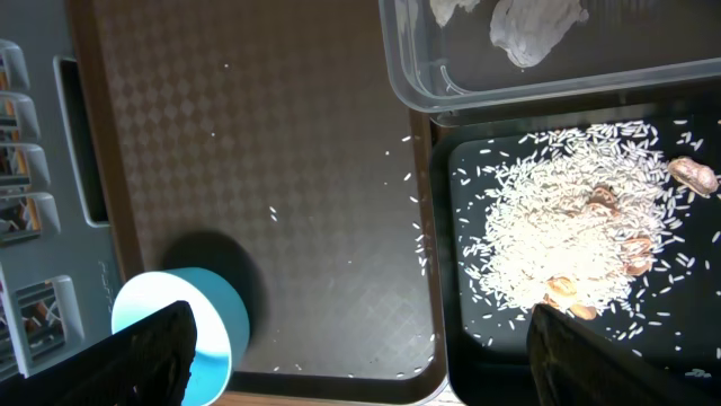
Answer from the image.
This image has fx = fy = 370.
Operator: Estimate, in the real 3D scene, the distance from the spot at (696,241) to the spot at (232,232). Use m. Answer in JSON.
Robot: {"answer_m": 0.329}
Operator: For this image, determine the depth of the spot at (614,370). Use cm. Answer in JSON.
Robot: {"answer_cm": 6.8}
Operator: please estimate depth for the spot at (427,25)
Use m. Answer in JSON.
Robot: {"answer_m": 0.241}
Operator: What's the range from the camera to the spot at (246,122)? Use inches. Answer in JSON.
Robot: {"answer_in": 11.7}
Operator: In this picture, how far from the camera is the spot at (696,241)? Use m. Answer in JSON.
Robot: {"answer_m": 0.221}
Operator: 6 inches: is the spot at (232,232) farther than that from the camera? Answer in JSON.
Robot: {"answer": true}
